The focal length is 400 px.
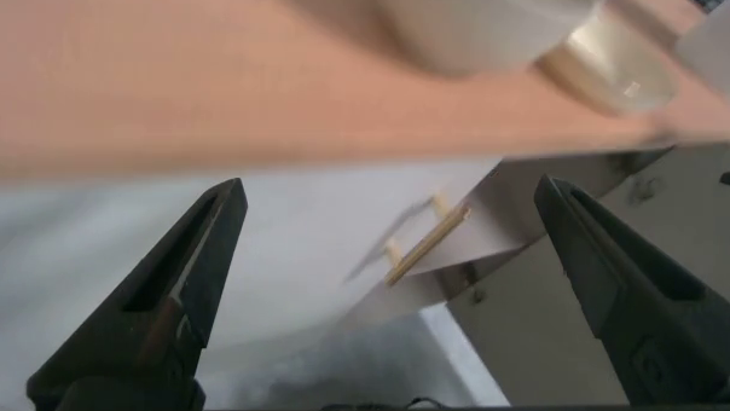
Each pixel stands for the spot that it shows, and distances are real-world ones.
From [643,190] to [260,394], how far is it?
0.767 m

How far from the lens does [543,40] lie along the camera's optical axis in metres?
0.205

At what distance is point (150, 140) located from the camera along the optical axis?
131mm

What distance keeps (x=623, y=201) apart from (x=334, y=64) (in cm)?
55.6

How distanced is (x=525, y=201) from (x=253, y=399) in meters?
0.659

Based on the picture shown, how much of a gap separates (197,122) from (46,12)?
0.073m

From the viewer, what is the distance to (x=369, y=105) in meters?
0.194

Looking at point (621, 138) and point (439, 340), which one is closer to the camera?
point (621, 138)

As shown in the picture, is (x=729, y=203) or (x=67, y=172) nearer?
(x=67, y=172)

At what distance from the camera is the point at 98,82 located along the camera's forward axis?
0.137m

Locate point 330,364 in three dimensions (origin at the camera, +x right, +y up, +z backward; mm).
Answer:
(-77, -355, -876)

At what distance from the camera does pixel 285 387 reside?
81.6 cm

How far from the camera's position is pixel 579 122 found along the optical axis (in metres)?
0.287

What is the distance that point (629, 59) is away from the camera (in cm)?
37.6

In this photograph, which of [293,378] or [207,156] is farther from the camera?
[293,378]

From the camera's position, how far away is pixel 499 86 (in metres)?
0.268

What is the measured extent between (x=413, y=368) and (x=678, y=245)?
2.060ft

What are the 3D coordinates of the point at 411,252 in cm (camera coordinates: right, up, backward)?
(4.4, -4.5, -37.8)

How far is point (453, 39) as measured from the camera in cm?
21.0

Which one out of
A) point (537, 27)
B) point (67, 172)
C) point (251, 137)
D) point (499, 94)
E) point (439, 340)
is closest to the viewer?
point (67, 172)

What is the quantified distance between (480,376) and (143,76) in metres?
1.100

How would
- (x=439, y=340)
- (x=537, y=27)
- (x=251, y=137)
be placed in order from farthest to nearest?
1. (x=439, y=340)
2. (x=537, y=27)
3. (x=251, y=137)

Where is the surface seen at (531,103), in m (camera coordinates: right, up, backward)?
(0.116, 0.071, -0.273)
